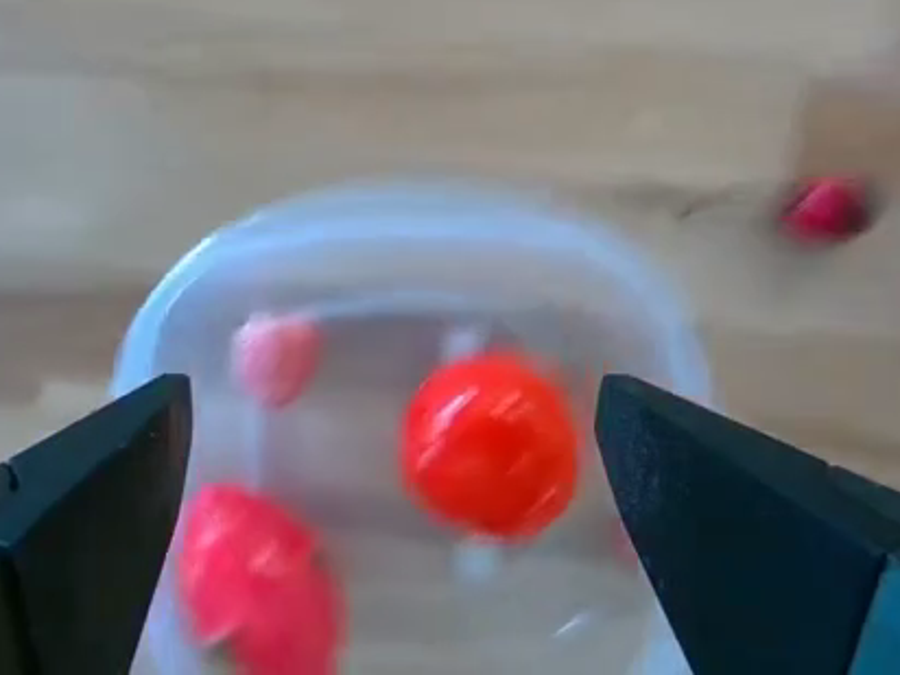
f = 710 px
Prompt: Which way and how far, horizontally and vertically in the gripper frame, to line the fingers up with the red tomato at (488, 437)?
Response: Move 3.1 cm right and 5.6 cm down.

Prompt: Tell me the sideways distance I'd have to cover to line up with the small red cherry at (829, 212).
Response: Just about 14.7 cm right.

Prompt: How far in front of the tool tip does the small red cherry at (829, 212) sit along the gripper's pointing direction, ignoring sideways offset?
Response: 12.8 cm from the fingertips.

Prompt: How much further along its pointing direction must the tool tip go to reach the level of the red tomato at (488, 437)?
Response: 8.3 cm forward.

